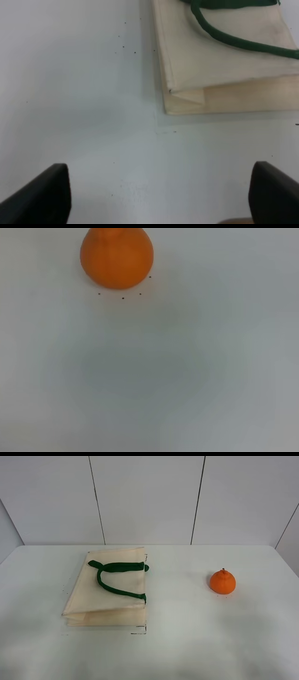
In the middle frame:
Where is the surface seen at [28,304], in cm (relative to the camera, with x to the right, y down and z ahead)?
(-14.0, -4.1, 49.0)

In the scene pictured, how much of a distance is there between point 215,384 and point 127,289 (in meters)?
0.16

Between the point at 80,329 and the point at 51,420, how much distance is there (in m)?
0.11

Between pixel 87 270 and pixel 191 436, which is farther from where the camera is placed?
pixel 87 270

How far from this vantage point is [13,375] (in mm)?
431

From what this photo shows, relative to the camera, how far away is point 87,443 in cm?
38.5

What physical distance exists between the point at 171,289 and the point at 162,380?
4.96 inches

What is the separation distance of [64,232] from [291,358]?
0.33 meters

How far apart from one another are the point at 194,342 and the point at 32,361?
169 millimetres

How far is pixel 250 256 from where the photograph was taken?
1.745 ft

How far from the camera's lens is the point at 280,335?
456mm

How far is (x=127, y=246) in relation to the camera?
1.468 feet

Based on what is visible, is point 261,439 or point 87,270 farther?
point 87,270

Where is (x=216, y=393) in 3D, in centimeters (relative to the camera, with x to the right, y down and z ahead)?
(6.3, 5.1, 41.4)

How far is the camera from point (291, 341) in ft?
1.48

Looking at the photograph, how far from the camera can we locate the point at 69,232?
0.57 meters

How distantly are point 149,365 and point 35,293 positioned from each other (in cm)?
16.9

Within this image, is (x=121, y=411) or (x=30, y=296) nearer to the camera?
(x=121, y=411)

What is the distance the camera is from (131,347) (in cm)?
45.0

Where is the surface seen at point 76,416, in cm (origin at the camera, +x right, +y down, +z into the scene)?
(-6.8, 7.1, 40.2)

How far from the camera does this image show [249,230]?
22.11 inches
